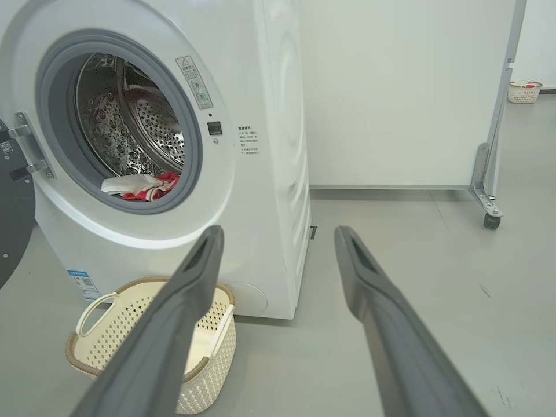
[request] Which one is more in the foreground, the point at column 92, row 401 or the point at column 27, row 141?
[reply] the point at column 92, row 401
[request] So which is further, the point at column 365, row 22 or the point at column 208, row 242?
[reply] the point at column 365, row 22
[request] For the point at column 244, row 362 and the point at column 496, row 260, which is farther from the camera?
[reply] the point at column 496, row 260
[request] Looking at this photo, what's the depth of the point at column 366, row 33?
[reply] about 88.8cm
